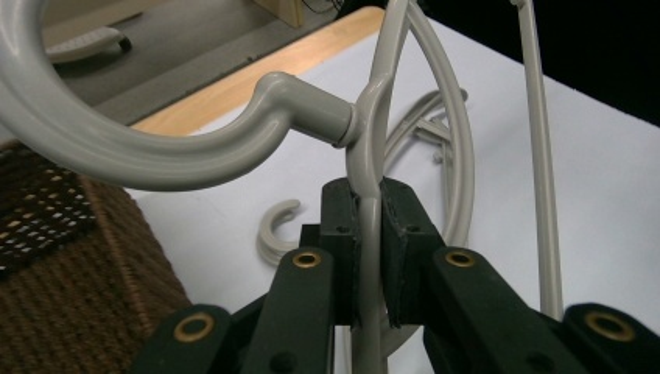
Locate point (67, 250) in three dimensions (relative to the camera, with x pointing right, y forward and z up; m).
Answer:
(-0.261, 0.332, -0.062)

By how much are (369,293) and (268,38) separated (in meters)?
1.73

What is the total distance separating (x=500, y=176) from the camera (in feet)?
1.18

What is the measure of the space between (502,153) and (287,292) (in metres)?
0.38

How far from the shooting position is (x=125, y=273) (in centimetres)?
19.4

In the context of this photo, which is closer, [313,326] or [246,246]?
[313,326]

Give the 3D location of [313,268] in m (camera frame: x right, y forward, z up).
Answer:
(-0.003, 0.068, -0.017)

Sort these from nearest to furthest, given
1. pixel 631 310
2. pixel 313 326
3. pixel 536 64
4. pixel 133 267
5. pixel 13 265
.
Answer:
pixel 313 326, pixel 133 267, pixel 536 64, pixel 631 310, pixel 13 265

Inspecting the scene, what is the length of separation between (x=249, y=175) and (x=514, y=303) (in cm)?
34.7

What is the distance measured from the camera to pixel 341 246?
77mm

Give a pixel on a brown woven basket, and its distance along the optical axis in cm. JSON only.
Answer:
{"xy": [69, 257], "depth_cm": 32.7}

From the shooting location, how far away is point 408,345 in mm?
271

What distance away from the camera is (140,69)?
1.53 m

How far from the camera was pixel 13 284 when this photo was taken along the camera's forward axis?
0.31 metres

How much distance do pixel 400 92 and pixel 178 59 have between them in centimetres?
144.4

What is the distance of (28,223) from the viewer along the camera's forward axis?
30.3 centimetres

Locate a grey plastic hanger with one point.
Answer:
[366, 131]

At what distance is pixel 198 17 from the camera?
5.775ft

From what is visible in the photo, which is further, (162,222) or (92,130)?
(162,222)
